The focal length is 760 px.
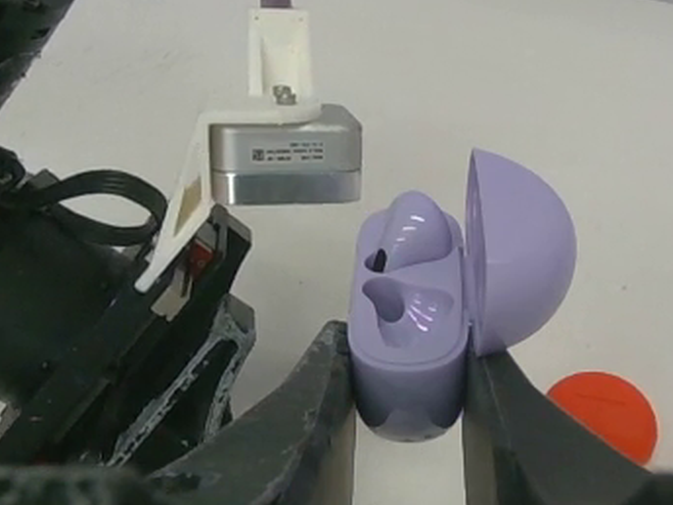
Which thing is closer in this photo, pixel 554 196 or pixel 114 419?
pixel 554 196

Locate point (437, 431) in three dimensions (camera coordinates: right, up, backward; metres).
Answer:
(0.017, -0.030, -0.128)

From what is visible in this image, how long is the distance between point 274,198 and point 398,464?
157 millimetres

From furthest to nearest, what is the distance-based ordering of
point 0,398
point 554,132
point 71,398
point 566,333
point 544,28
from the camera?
point 544,28 → point 554,132 → point 566,333 → point 0,398 → point 71,398

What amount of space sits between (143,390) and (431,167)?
28.7 cm

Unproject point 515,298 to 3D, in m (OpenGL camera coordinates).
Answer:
(0.028, -0.007, -0.118)

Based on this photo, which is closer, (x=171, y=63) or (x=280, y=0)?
(x=280, y=0)

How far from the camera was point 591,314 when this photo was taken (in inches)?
14.33

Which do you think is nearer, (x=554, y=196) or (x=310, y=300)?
(x=554, y=196)

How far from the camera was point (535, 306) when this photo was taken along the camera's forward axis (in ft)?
0.394

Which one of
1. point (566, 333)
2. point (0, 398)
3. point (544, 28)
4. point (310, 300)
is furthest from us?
point (544, 28)

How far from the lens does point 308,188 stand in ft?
0.711

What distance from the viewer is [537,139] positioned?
0.468 meters

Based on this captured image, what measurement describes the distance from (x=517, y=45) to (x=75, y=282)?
41.7 cm

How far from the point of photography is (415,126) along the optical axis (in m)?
0.495

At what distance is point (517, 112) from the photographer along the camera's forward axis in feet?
1.611

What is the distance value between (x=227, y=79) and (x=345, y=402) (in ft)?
1.586

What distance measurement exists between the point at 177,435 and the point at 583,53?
16.94 inches

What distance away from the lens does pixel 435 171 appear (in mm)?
460

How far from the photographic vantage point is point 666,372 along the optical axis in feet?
1.094

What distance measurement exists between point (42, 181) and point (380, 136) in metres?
0.290

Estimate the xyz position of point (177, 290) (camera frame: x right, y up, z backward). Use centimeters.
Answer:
(-4.3, -1.0, -21.4)

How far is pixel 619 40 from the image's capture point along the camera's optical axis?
0.538 metres
